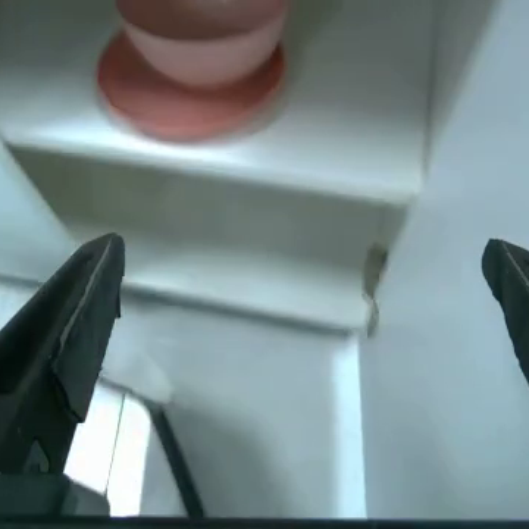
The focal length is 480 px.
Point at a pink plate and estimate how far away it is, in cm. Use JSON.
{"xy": [177, 112], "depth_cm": 42.1}
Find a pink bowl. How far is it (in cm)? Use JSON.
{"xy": [216, 56], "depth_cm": 38.9}
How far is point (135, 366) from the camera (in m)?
0.751
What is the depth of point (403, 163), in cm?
40.7
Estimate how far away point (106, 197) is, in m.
0.742
